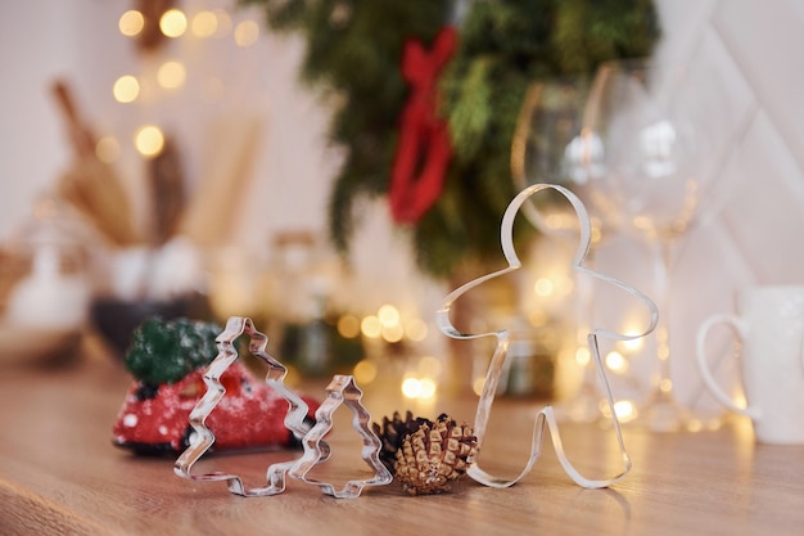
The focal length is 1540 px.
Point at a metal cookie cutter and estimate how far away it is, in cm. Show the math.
Pixel: (216, 396)
Edges: (234, 492), (248, 319)
Size in pixels = √((248 - 234)² + (492 - 319)²) = 174 px
Physical size ≈ 7.6 cm
Depth = focal length × physical size / size in pixels = 1540 × 7.6 / 174 = 67.3 cm
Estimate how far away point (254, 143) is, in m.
1.650
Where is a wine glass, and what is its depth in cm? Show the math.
Pixel: (654, 178)
Edges: (649, 59), (667, 429)
Size in pixels = √((667 - 649)² + (429 - 59)²) = 370 px
Physical size ≈ 22.6 cm
Depth = focal length × physical size / size in pixels = 1540 × 22.6 / 370 = 94.1 cm
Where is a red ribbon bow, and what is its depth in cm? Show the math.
Pixel: (421, 131)
Edges: (411, 221), (442, 28)
Size in pixels = √((442 - 411)² + (221 - 28)²) = 195 px
Physical size ≈ 14.1 cm
Depth = focal length × physical size / size in pixels = 1540 × 14.1 / 195 = 111.4 cm
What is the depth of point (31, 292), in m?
1.462
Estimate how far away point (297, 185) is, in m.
1.545
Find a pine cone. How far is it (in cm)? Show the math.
Pixel: (428, 451)
Edges: (383, 446), (473, 454)
Size in pixels = √((473 - 383)² + (454 - 446)²) = 90 px
Physical size ≈ 3.9 cm
Depth = focal length × physical size / size in pixels = 1540 × 3.9 / 90 = 66.7 cm
